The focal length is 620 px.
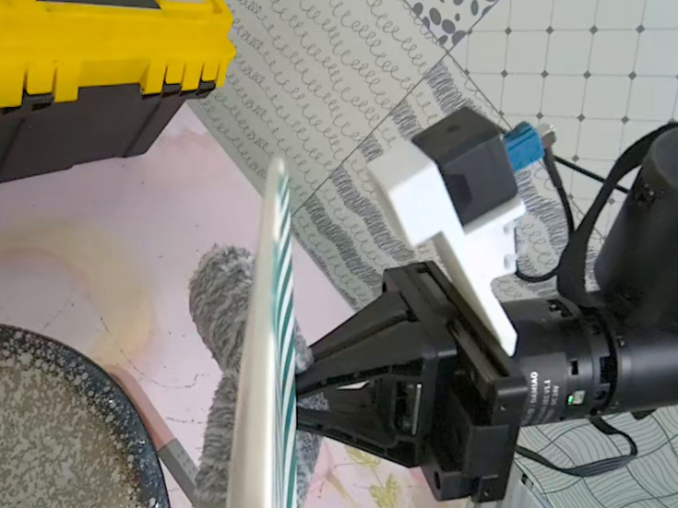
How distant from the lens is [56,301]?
0.487 metres

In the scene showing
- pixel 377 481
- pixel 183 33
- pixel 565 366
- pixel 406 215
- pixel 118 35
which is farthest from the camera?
pixel 377 481

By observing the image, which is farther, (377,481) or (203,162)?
(203,162)

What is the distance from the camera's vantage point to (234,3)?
84.7 centimetres

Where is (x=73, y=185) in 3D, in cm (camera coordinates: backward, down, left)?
(-57.8, -6.2, 26.0)

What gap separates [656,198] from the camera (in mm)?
285

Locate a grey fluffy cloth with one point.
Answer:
(224, 284)

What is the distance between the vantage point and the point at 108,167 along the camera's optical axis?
0.629 metres

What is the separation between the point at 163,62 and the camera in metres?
0.528

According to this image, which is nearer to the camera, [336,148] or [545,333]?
[545,333]

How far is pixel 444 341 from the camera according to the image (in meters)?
0.284

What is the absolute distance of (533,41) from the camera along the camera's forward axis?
73.7 cm

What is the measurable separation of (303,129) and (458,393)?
62.1 cm

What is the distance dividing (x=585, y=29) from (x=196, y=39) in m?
0.405

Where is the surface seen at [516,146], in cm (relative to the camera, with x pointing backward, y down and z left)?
(-26.2, -3.7, -6.5)

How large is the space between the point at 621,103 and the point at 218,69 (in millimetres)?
418

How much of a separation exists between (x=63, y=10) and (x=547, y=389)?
36.9 centimetres

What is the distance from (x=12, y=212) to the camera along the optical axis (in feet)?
1.661
